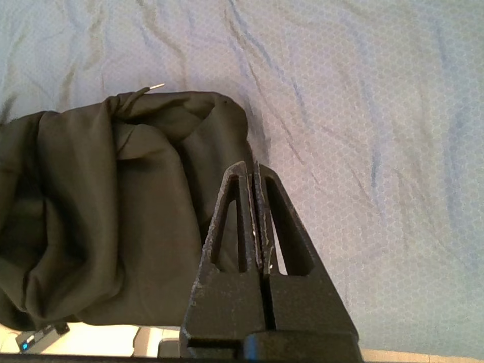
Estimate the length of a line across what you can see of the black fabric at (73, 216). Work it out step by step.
True size ≈ 26.0 cm
Edges: (70, 110), (77, 320)
Size in pixels = √((77 − 70)² + (320 − 110)²) = 210 px
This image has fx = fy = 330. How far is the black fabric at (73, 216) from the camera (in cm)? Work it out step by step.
Depth = focal length × true size ÷ size in pixels = 330 × 26.0 ÷ 210 = 40.9 cm
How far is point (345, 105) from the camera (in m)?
0.348
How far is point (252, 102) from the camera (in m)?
0.382
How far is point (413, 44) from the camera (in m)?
0.328
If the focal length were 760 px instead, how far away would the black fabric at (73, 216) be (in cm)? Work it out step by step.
Depth = focal length × true size ÷ size in pixels = 760 × 26.0 ÷ 210 = 94.1 cm
